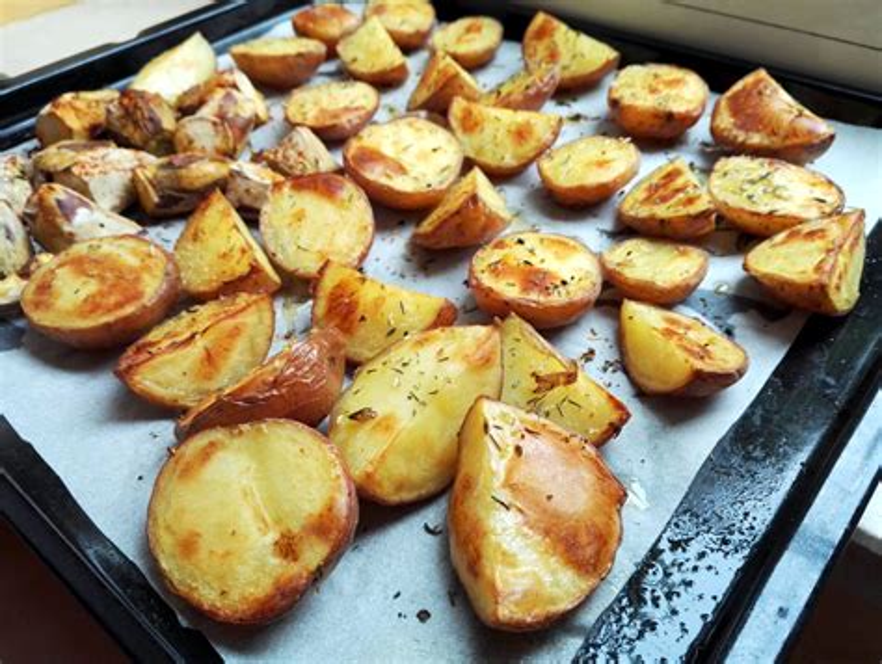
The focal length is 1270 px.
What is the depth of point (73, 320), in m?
0.372
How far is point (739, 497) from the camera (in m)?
0.332
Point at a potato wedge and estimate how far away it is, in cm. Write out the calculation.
Location: (529, 517)
Endpoints: (516, 408), (540, 627)
Size in pixels = sqrt((540 - 516)**2 + (627 - 408)**2) = 220 px
True size ~ 5.3 cm
Depth = focal length * true size / size in pixels = 1270 * 5.3 / 220 = 30.6 cm
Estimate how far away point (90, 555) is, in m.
0.322
